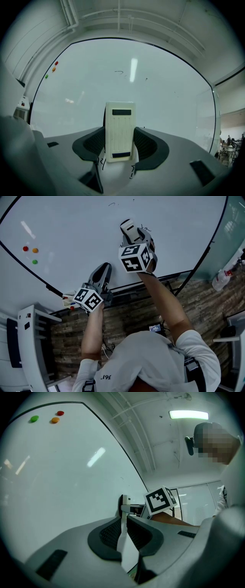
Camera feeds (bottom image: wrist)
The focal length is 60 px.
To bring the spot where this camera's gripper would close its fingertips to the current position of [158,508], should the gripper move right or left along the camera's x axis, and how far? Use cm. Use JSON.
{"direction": "right", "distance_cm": 8.5}

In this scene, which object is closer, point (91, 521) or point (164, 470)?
point (91, 521)

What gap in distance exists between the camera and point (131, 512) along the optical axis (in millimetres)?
197

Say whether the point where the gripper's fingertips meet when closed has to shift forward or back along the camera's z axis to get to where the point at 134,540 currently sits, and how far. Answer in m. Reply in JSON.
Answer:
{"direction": "back", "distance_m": 0.031}

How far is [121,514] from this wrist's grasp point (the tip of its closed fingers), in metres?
0.147

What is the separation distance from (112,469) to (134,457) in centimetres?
213.5

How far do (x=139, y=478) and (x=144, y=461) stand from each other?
1.905 metres

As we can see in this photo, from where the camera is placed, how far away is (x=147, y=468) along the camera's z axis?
2335mm

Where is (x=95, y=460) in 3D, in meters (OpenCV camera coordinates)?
(-0.100, -0.107, 0.192)

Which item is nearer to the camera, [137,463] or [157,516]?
[157,516]

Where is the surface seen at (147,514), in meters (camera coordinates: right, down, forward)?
(0.070, 0.072, 0.151)

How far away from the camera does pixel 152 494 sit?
155 millimetres

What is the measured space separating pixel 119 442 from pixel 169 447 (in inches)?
94.74

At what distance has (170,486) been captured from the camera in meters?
1.813

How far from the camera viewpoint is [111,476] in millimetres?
250

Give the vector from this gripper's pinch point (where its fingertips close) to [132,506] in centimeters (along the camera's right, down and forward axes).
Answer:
(2.6, 0.8, 9.3)

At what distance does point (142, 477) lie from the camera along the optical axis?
2.459m

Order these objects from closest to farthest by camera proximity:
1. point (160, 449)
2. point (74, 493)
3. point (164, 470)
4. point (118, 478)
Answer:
point (74, 493), point (118, 478), point (160, 449), point (164, 470)

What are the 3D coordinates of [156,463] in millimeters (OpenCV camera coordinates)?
(1487, -1147, 2269)

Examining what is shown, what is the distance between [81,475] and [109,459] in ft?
0.522

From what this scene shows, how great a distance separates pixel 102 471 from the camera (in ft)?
0.701

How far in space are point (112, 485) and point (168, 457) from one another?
2821 mm

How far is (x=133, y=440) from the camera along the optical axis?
163.0 centimetres

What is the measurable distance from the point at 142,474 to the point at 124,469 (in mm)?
2460

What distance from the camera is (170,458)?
184.6 cm

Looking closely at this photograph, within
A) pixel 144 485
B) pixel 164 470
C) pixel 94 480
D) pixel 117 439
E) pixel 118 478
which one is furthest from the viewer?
pixel 164 470

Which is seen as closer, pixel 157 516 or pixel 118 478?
pixel 157 516
